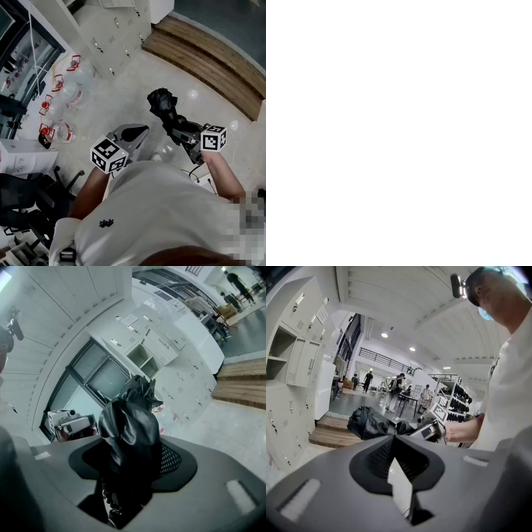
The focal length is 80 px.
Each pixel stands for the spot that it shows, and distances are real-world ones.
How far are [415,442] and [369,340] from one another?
22.520 feet

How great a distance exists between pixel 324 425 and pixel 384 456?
1708 millimetres

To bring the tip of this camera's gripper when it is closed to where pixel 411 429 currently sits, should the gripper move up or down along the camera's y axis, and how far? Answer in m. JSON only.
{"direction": "down", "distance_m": 0.035}

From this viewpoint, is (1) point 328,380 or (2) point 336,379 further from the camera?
(2) point 336,379

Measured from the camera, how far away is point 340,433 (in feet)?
3.88

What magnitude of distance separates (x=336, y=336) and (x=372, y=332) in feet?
15.35

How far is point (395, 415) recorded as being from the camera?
9.044 ft

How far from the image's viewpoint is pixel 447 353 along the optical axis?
2.24m

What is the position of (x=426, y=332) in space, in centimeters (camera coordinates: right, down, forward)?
(76.6, -174.0, 165.4)

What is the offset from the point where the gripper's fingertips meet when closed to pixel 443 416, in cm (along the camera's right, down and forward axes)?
(16.0, 0.7, 14.4)

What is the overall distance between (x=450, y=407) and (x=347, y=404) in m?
3.14

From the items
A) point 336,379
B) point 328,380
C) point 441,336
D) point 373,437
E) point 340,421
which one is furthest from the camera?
point 336,379

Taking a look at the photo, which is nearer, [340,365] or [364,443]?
[364,443]

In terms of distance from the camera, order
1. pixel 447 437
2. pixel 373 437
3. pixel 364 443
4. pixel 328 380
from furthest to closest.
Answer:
pixel 328 380, pixel 447 437, pixel 373 437, pixel 364 443

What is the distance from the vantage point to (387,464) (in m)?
0.09

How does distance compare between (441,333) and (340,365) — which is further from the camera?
(340,365)

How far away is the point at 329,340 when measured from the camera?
785mm

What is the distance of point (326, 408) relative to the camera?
1.21 m

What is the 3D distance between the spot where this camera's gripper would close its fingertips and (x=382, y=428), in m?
0.09

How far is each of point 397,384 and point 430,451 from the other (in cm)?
260.8

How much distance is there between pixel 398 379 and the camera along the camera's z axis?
2.68 metres

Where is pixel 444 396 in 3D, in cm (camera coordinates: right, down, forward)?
(129.2, -7.9, 206.9)

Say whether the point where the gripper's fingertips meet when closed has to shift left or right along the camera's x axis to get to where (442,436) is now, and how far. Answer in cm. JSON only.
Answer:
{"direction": "right", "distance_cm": 14.2}

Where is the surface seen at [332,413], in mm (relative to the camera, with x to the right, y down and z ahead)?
(-1555, 345, 1467)

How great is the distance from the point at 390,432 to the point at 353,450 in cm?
14.5

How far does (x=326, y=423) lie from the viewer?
1118 mm

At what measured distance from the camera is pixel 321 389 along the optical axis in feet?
3.08
